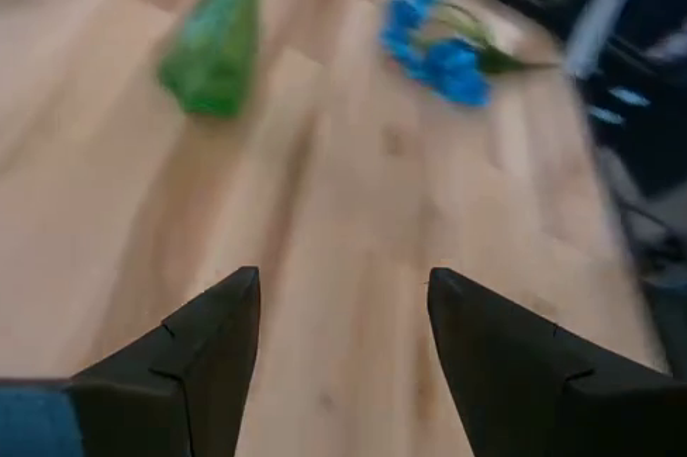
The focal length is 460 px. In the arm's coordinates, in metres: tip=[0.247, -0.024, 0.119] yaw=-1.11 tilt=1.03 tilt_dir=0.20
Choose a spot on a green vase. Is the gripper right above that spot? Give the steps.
Green vase: pixel (213, 52)
Going straight down, the gripper lands at: (216, 411)
Gap right in the image ≈ -0.038 m
Gap up in the image ≈ 0.190 m
Image right, in the arm's axes = (cos(yaw), sin(yaw)) = (cos(-1.11), sin(-1.11)) = (0.445, -0.896)
Image up, in the arm's axes = (-sin(yaw), cos(yaw)) = (0.896, 0.445)
Move = gap right × image right + gap up × image up = -0.038 × (0.445, -0.896) + 0.190 × (0.896, 0.445) = (0.153, 0.119) m
Goal = tip + move = (0.247, -0.024) + (0.153, 0.119) = (0.400, 0.095) m
Distance to move = √(0.153² + 0.119²) = 0.194 m
Lined up (within 0.02 m)? 0.194 ≥ 0.02, so no
